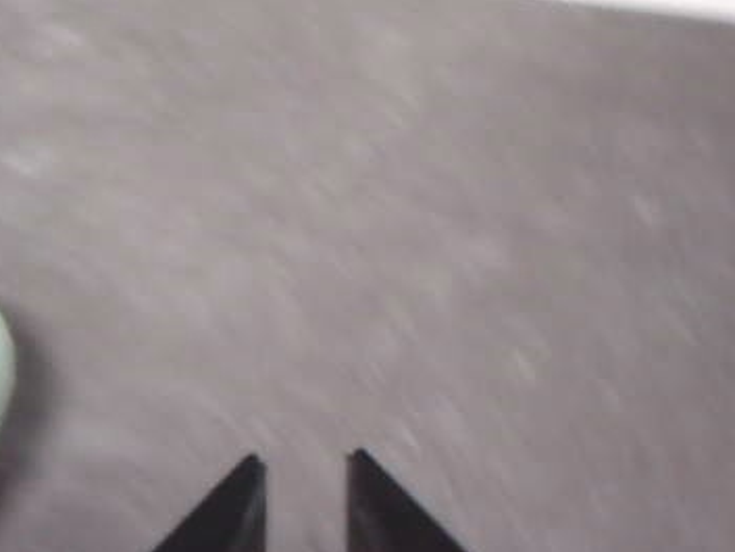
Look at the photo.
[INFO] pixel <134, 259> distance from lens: 42.8 cm
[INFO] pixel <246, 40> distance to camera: 63.2 cm
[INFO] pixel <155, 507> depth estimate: 31.3 cm
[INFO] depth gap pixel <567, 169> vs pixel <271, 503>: 18.3 cm
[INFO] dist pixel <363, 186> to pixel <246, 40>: 20.3 cm
